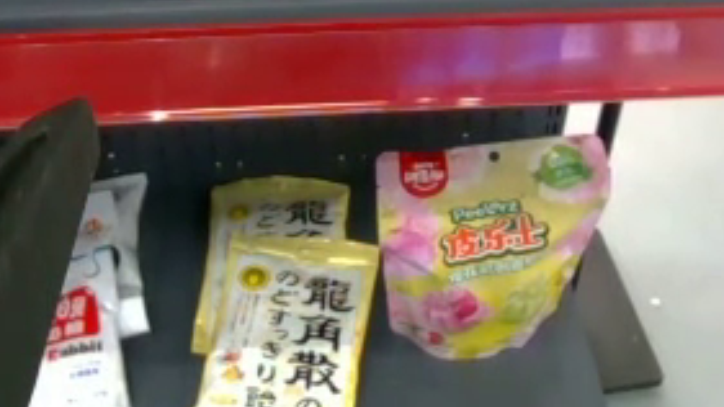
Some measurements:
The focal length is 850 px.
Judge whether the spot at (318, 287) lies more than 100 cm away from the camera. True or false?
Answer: false
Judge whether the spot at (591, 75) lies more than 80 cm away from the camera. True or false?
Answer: false
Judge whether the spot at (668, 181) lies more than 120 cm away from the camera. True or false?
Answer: true
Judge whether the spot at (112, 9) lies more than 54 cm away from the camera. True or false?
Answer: false
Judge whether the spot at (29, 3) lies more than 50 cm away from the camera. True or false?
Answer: false
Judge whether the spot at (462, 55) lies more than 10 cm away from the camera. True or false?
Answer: true
